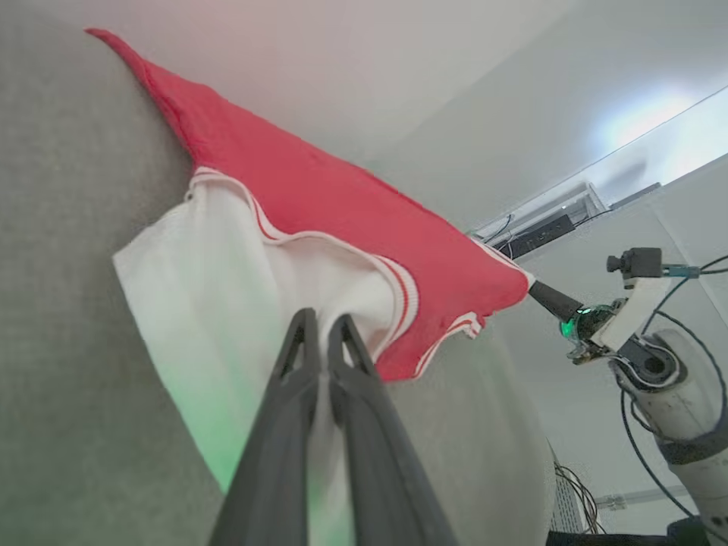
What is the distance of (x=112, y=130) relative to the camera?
0.19 m

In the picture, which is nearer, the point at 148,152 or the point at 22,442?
the point at 22,442

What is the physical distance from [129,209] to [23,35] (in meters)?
0.12

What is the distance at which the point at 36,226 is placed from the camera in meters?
0.14

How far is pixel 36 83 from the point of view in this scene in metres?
0.17

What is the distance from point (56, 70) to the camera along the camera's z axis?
177 millimetres

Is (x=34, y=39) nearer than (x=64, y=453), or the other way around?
(x=64, y=453)

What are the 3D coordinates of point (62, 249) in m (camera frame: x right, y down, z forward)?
(-0.122, -0.009, 0.139)

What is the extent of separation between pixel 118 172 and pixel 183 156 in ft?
0.15

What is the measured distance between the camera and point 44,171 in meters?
0.15

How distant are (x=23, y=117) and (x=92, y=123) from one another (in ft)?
0.10

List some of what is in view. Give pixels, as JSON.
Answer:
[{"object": "garment", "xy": [326, 197]}]

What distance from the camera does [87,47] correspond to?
200 mm

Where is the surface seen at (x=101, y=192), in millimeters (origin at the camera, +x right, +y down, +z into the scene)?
(-125, -38, 164)

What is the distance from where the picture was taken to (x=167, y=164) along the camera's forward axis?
20.3 centimetres

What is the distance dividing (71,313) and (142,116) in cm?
13.3

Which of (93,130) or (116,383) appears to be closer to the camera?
(116,383)

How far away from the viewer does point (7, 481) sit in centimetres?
9.8
